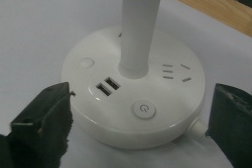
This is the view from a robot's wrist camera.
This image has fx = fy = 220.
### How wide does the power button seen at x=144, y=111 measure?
1.6 centimetres

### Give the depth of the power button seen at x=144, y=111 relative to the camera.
15.1 centimetres

